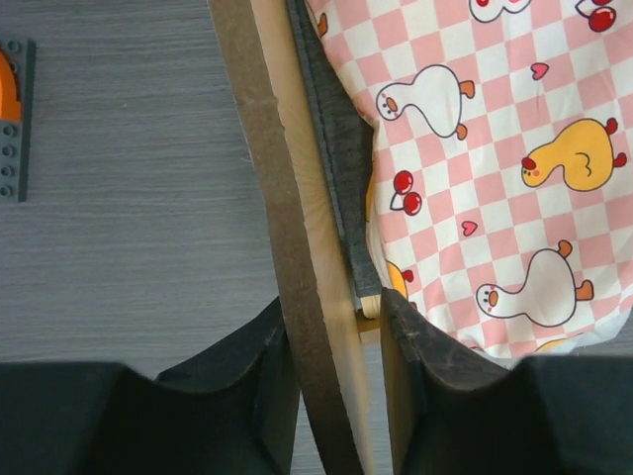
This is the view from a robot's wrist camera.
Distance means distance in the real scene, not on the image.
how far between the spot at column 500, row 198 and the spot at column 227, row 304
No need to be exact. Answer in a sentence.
The spot at column 500, row 198 and the spot at column 227, row 304 are 9 inches apart.
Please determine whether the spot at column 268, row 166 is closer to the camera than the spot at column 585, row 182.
Yes.
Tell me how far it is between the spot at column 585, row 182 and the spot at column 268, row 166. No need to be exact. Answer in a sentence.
In the real scene, the spot at column 585, row 182 and the spot at column 268, row 166 are separated by 8 inches, point to point.
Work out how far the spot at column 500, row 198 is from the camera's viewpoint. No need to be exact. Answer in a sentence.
The camera sees the spot at column 500, row 198 at a depth of 9 inches.
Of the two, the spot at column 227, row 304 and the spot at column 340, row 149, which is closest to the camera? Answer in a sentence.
In this photo, of the spot at column 227, row 304 and the spot at column 340, row 149, the one closer to the camera is the spot at column 340, row 149.
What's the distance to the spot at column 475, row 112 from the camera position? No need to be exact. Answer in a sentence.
The camera's distance to the spot at column 475, row 112 comes out to 9 inches.
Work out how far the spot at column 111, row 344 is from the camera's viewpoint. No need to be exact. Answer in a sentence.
The spot at column 111, row 344 sits 15 inches from the camera.
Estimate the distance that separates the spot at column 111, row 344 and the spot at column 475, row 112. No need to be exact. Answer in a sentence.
distance from the spot at column 111, row 344 to the spot at column 475, row 112 is roughly 14 inches
